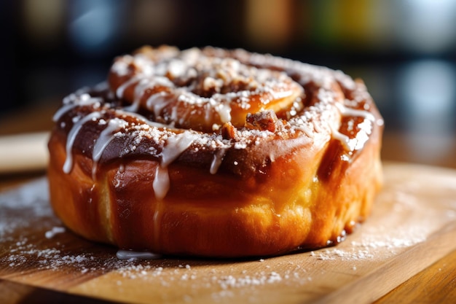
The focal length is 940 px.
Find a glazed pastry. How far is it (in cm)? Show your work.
Position in the image: (215, 154)
Opposite edges: (52, 157), (378, 152)
Size in the image = sqrt((378 - 52)^2 + (157 - 152)^2) = 326 px
Actual size: about 10.5 cm
Depth = focal length * actual size / size in the image = 940 * 10.5 / 326 = 30.3 cm
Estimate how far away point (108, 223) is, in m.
0.30
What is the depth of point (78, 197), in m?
0.31
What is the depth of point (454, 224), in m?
0.33
